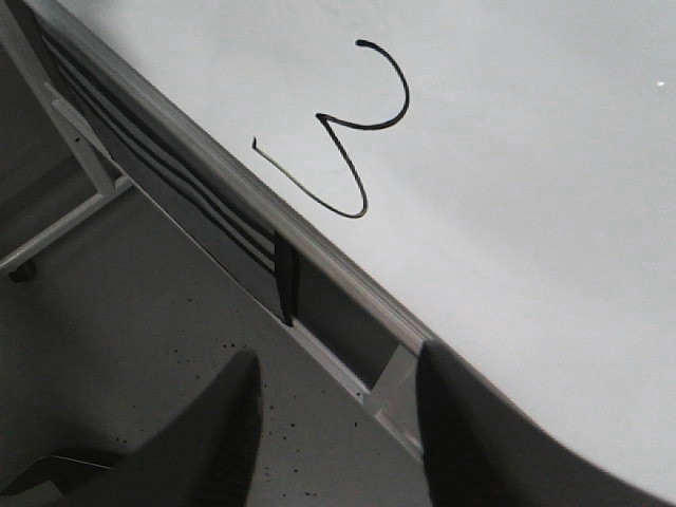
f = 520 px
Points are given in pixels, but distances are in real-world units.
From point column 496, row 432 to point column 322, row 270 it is 25 centimeters.
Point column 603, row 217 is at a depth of 23 centimeters.
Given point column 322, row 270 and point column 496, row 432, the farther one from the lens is point column 322, row 270.
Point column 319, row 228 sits 32 centimeters from the camera.
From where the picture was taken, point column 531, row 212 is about 25 centimeters away.
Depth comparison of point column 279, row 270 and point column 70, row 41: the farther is point column 279, row 270.
